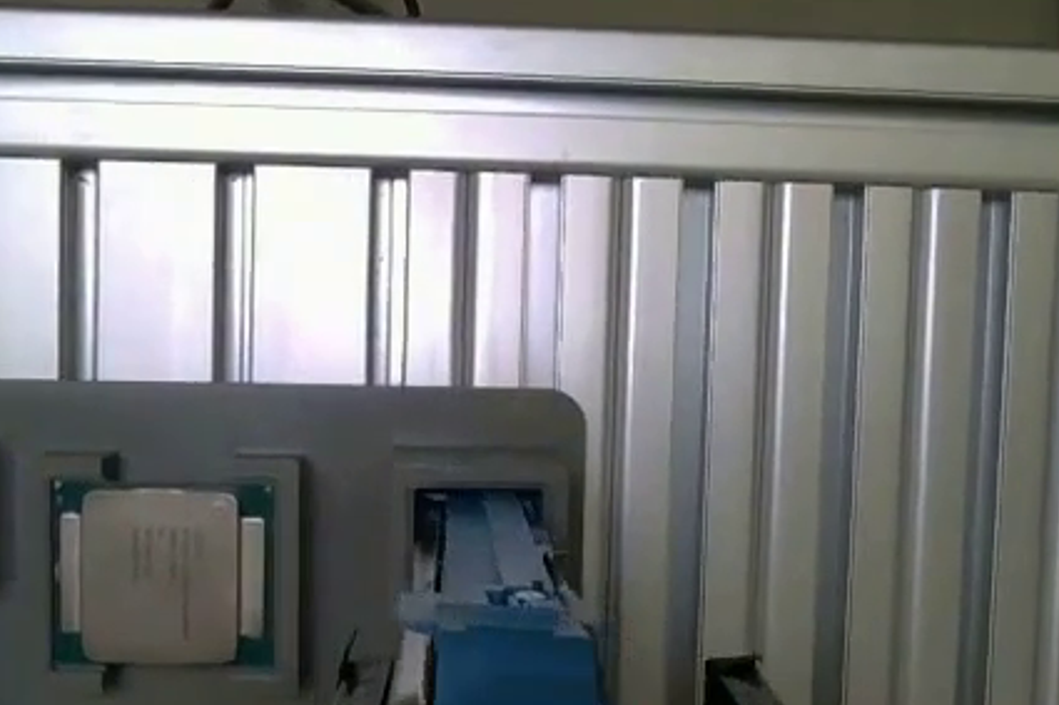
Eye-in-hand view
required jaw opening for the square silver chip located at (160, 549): 38 millimeters
